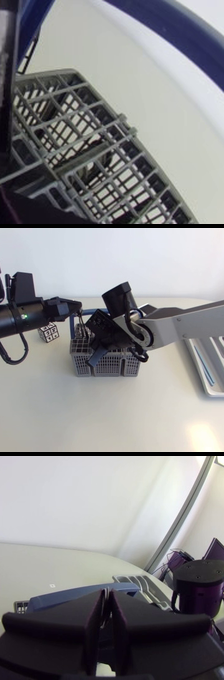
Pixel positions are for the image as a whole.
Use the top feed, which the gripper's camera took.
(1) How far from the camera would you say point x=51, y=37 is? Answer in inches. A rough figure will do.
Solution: Looks like 18in.
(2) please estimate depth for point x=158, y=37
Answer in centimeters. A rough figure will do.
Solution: Roughly 61cm from the viewpoint.
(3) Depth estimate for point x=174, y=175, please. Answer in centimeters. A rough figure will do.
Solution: Point x=174, y=175 sits about 39cm away.
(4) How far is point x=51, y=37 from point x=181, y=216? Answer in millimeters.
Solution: Roughly 374mm in a straight line.
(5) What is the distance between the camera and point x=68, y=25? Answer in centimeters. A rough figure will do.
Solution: Approximately 51cm.
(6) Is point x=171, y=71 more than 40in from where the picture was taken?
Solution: No.
